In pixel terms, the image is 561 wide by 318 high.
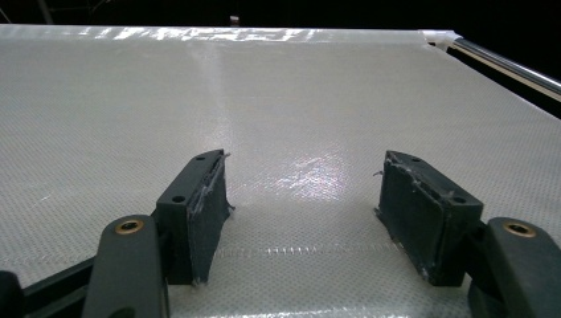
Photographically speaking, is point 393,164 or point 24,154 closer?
point 393,164

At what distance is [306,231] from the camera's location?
11.3 cm

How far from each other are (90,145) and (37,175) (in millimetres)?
35

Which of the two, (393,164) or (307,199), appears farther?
(307,199)

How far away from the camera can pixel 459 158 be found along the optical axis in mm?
184

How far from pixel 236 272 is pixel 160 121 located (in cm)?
15.1

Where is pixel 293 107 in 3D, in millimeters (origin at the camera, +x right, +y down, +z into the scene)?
(10, -41, 229)

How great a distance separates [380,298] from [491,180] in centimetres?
12.8

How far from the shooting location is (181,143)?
18.7 centimetres

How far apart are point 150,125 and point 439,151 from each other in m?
0.200

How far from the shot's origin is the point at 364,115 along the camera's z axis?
224 mm

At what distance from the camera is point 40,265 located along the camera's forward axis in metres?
0.092

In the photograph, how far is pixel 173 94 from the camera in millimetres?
242

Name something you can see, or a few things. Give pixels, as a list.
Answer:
- mesh [278,100]

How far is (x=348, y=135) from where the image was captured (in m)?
0.200

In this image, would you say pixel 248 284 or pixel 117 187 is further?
pixel 117 187

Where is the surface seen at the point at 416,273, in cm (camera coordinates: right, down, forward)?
(4.3, 3.6, 9.1)

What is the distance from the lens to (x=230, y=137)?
194mm
